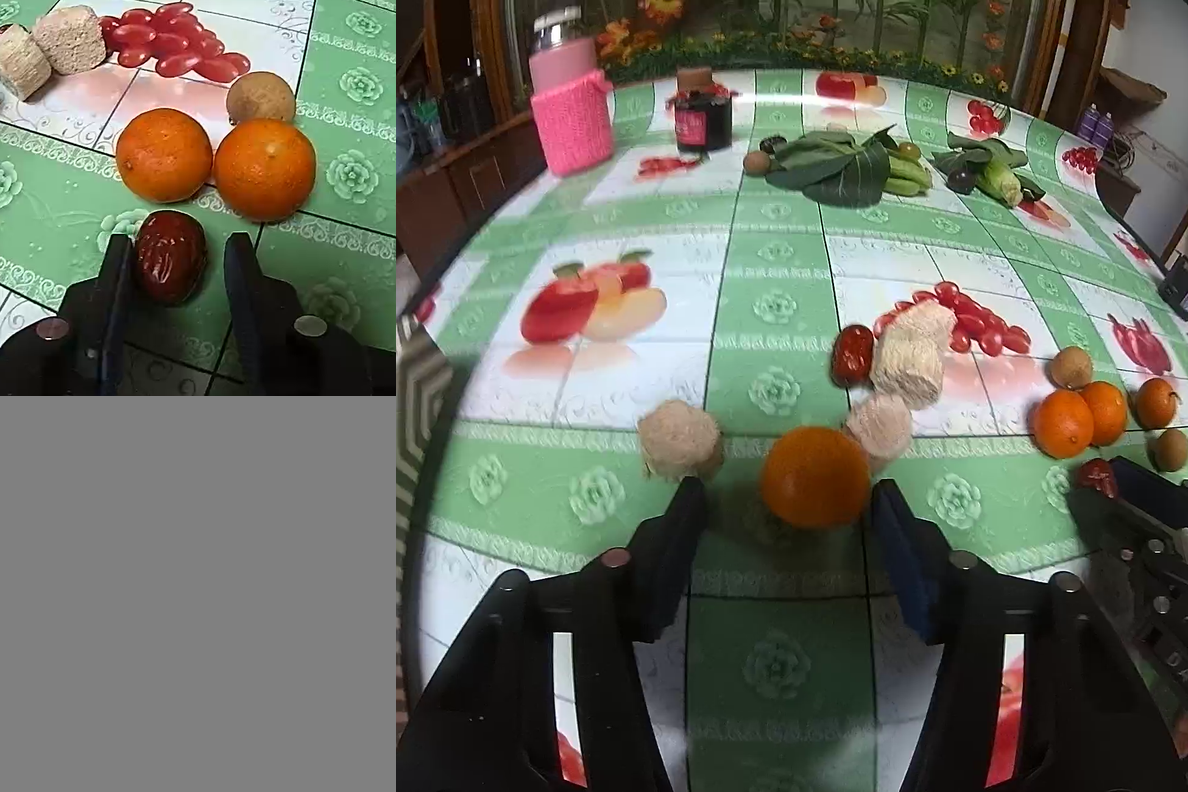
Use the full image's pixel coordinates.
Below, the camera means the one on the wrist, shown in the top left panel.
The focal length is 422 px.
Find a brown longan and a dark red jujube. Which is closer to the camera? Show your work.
Brown longan: at (261, 97), depth: about 14.3 cm
Dark red jujube: at (170, 257), depth: about 11.6 cm
Depths: 11.6 < 14.3
Closer to the camera: dark red jujube
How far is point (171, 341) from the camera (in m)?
0.113
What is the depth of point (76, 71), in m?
0.185
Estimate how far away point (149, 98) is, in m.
0.173
